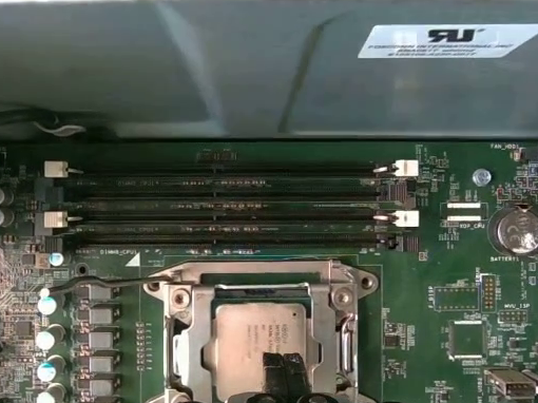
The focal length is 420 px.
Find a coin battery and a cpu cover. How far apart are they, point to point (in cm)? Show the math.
Coin battery: at (517, 230), depth ≈ 18.0 cm
Cpu cover: at (248, 287), depth ≈ 17.9 cm
Difference across the image ≈ 12.0 cm
Depth difference = 18.0 - 17.9 = 0.1 cm
Distance = √(difference across the image² + depth difference²) = √(12.0² + 0.1²) = 12.0 cm
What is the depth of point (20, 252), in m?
0.185
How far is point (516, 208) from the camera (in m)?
0.180
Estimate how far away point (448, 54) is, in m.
0.085
